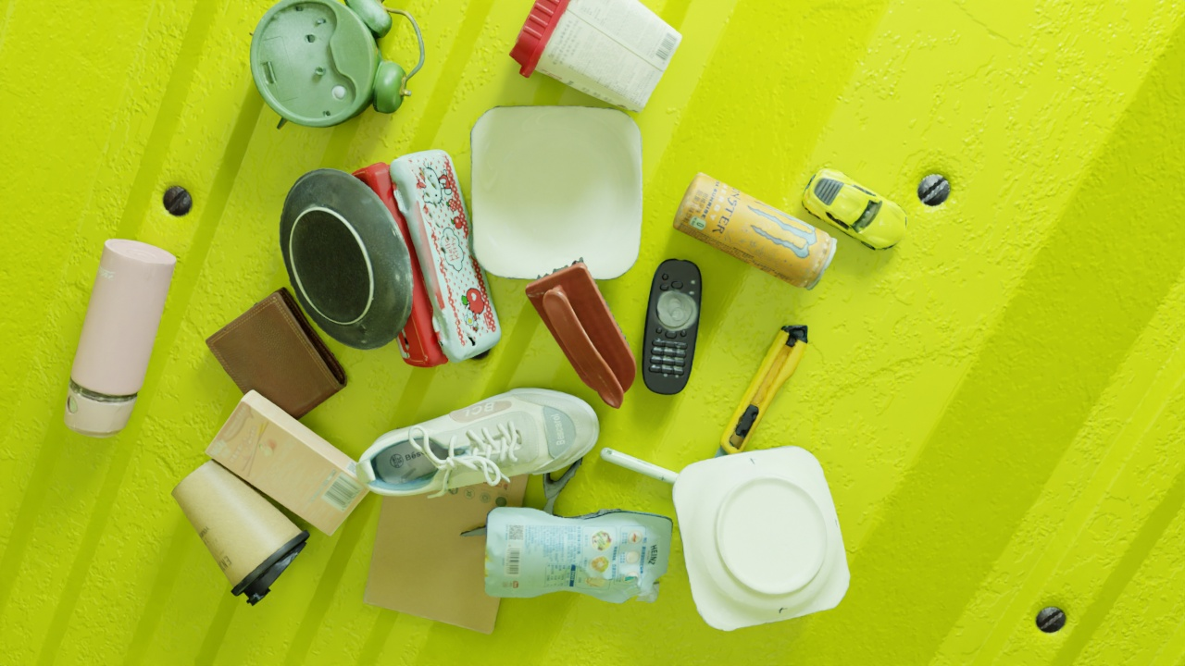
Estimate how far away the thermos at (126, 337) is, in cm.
86.2
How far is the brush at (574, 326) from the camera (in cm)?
80.8
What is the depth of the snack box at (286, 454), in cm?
87.8
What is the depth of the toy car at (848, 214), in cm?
80.2
